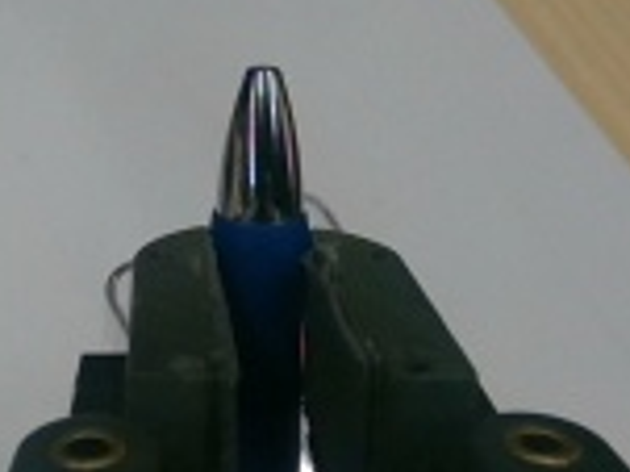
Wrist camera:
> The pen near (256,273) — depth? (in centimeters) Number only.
10.3
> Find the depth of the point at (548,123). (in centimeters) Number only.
40.6
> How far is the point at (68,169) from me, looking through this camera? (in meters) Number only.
0.340
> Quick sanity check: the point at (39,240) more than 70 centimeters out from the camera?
No.
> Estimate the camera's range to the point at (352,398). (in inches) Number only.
3.3
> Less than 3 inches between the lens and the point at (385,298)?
No.
